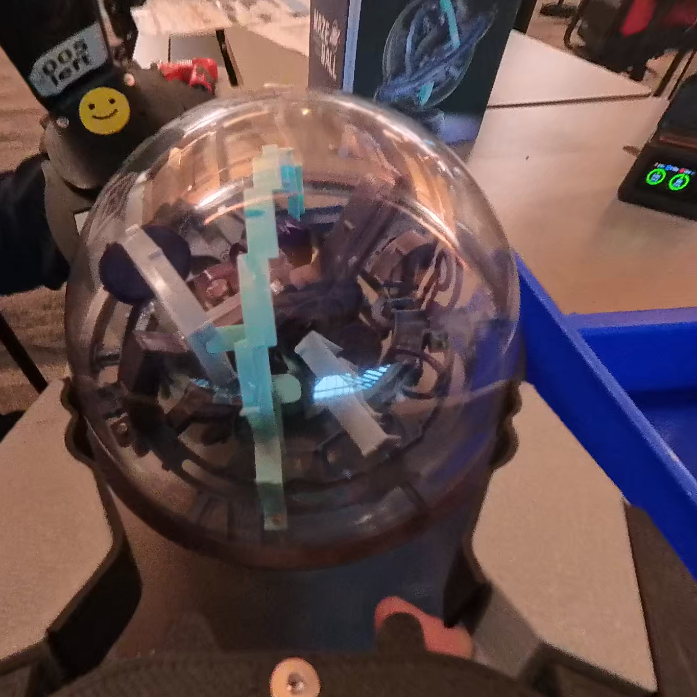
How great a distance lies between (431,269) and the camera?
11.9 centimetres

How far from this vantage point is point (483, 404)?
11.8 cm

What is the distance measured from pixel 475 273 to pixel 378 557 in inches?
5.14

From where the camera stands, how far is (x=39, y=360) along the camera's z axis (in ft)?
3.92

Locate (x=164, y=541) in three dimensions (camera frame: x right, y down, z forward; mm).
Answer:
(-86, 91, 172)

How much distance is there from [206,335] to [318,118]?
0.243 feet

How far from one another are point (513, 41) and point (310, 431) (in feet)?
3.46

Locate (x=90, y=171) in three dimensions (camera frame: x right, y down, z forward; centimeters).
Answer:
(-13.0, -8.7, 20.3)

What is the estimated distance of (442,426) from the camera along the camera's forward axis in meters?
0.11

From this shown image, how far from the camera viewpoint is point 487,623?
0.211 feet

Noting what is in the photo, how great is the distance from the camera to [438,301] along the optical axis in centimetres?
11.8

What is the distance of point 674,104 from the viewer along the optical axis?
0.45 m

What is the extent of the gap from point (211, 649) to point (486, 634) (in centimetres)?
4.4

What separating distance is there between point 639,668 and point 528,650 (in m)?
0.01

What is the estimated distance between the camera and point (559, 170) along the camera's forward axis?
1.667 ft

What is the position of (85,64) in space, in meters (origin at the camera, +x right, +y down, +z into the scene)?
(-0.127, -0.134, 0.202)

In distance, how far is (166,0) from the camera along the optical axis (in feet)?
3.83

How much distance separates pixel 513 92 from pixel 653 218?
0.36 metres
